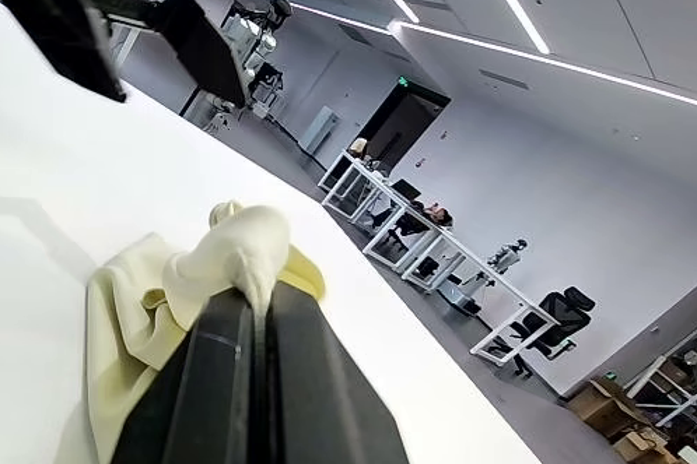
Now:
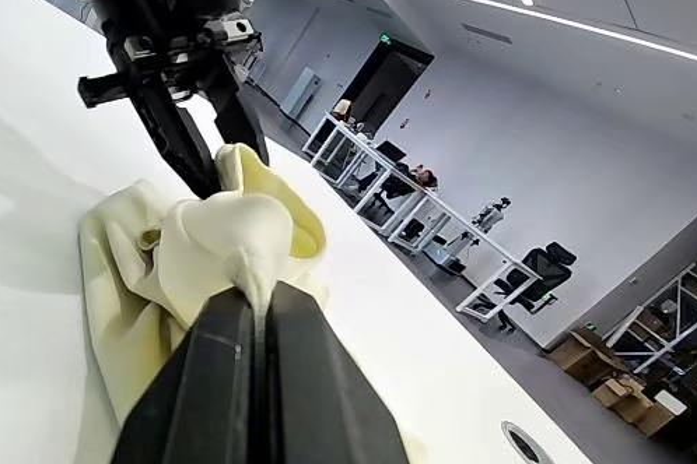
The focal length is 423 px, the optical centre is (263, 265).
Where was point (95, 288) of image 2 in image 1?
[97, 343]
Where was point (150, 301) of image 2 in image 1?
[148, 365]
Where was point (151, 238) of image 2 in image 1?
[156, 297]
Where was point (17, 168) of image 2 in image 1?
[34, 224]
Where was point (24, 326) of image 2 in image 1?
[25, 390]
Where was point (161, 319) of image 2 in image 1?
hidden
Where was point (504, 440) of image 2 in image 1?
out of view
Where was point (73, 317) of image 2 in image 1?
[73, 380]
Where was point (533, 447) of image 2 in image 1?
out of view
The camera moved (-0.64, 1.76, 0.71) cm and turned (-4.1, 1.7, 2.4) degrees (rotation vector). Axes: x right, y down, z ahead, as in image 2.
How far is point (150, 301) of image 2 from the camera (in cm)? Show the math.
Same point in image 1: (148, 365)
Lens distortion: small
With the camera's turn undone = (148, 365) rotated by (4.1, -1.7, -2.4) degrees = (140, 339)
Shift in y = 339 − 301 = 38 px
Pixels from centre = 339 − 265 = 74 px
Depth = (focal length × move down − pixels from centre × move ahead) / shift = (423 × 1.76 − 74 × 0.71) / 38 = (744.48 − 52.54) / 38 = 691.94 / 38 = 18.2 cm
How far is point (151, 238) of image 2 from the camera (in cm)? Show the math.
Same point in image 1: (156, 297)
Lens distortion: small
With the camera's turn undone = (156, 297) rotated by (4.1, -1.7, -2.4) degrees = (144, 272)
Shift in y = 272 − 238 = 34 px
Pixels from centre = 272 − 265 = 7 px
Depth = (focal length × move down − pixels from centre × move ahead) / shift = (423 × 1.76 − 7 × 0.71) / 34 = (744.48 − 4.97) / 34 = 739.51 / 34 = 21.8 cm
